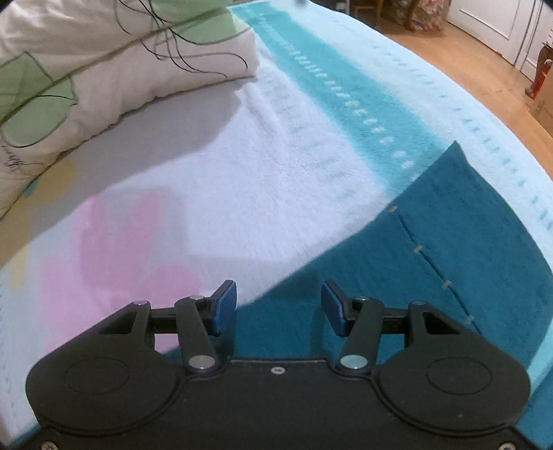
### Between point [258, 111] and the bed blanket at [263, 194], what's the distance in mm? Reply in plain English.
distance from point [258, 111] to the bed blanket at [263, 194] is roughly 107 millimetres

### Tell me the distance from the viewpoint to the bed blanket at [263, 194]. Use mm. Reply in plain English.
The distance from the camera to the bed blanket at [263, 194] comes out to 213 millimetres.

### From the camera, how far is the pillow at [104, 69] in mm? Reply in plain English.
The pillow at [104, 69] has a depth from the camera of 182 millimetres.

### which one closer to camera, point [461, 235] or point [258, 111]? Reply in plain English.
Looking at point [461, 235] and point [258, 111], the camera sits closer to point [461, 235].

### I need to know if point [376, 190] is closer than 470 millimetres to the camera. Return a boolean.
True

### Please tell me the depth of point [471, 225] as seen from the camera. Use mm. Reply in plain English.
The scene depth at point [471, 225] is 175 millimetres.

### Estimate the camera's range to point [202, 178]. Use mm. Reply in plain English.
Point [202, 178] lies at roughly 223 millimetres from the camera.

### Guess how far point [282, 37] is from the lens. Use mm. Reply in plain English.
Looking through the camera, point [282, 37] is about 334 millimetres away.

